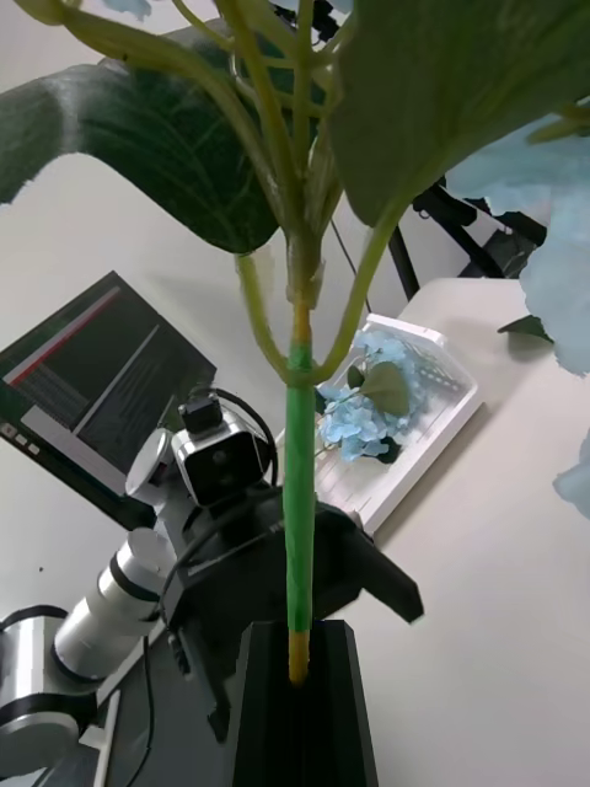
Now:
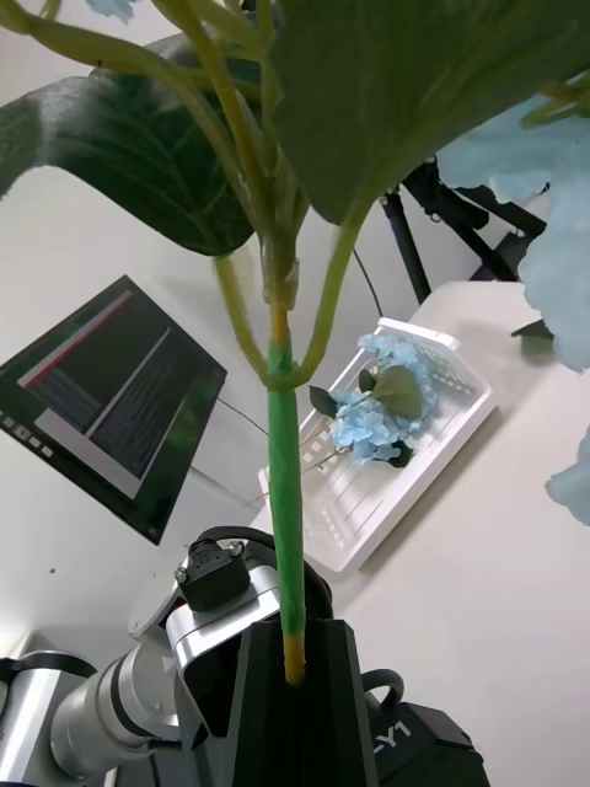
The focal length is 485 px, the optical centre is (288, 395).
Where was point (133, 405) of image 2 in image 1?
[121, 402]
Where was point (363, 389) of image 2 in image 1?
[351, 385]
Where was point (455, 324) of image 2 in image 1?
[443, 320]
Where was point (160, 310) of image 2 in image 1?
[148, 306]
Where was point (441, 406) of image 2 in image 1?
[429, 402]
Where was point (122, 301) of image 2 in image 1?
[110, 297]
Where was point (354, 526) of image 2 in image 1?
hidden
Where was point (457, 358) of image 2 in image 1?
[445, 354]
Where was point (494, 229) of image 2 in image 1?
[482, 226]
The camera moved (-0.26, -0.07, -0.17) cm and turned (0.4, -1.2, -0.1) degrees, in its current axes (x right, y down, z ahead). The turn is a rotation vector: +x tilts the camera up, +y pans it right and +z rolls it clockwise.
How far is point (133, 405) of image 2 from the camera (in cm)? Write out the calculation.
Same point in image 1: (121, 402)
Lens distortion: small
Corrected for the turn = (121, 402) rotated by (-0.4, 1.2, 0.1) degrees = (132, 405)
Shift in x = 132 - 133 = -1 px, too small to triangulate
Estimated depth ~ 179.2 cm
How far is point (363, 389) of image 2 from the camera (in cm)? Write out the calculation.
Same point in image 1: (351, 385)
Lens distortion: small
Corrected for the turn = (351, 385) rotated by (-0.4, 1.2, 0.1) degrees = (361, 388)
Shift in x = 361 - 363 = -2 px, too small to triangulate
Estimated depth ~ 82.4 cm
